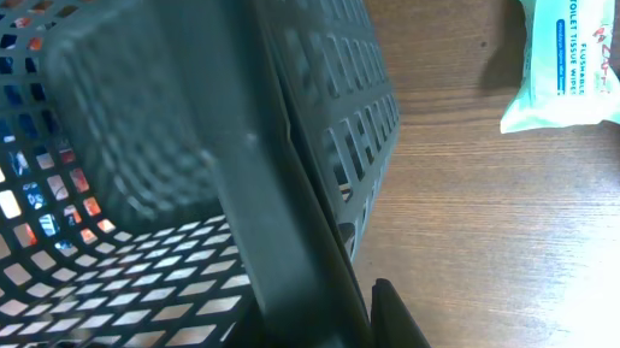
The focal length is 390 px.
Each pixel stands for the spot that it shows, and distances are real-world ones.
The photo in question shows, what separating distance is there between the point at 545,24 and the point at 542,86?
39 millimetres

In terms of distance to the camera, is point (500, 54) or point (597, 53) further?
point (500, 54)

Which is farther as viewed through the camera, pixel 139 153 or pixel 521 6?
pixel 139 153

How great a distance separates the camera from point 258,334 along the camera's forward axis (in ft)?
0.230

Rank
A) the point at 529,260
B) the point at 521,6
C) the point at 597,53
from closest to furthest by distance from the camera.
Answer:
1. the point at 597,53
2. the point at 521,6
3. the point at 529,260

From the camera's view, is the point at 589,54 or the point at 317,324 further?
the point at 589,54

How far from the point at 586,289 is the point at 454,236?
0.114 metres

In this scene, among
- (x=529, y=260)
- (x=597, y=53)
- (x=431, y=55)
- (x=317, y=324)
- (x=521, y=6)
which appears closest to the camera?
(x=317, y=324)

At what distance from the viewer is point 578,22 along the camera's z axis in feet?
0.757

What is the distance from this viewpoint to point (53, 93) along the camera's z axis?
1.349 ft

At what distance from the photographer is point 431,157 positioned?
0.334 meters

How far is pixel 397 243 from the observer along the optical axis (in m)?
0.374

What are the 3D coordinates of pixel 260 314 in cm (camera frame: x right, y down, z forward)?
(-0.9, 2.6, 7.4)

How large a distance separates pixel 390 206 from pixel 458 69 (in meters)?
0.136

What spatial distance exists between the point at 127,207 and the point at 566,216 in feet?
1.362

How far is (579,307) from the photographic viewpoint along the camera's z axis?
325mm

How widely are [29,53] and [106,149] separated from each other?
0.116m

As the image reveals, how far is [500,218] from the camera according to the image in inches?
12.90

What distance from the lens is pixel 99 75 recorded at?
1.303 feet

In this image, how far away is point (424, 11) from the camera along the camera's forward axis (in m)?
0.298

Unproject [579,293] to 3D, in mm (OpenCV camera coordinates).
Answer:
(229, 101, 321)

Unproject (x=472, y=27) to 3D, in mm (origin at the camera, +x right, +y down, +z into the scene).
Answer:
(125, -113, 288)

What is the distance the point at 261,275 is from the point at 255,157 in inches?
0.81
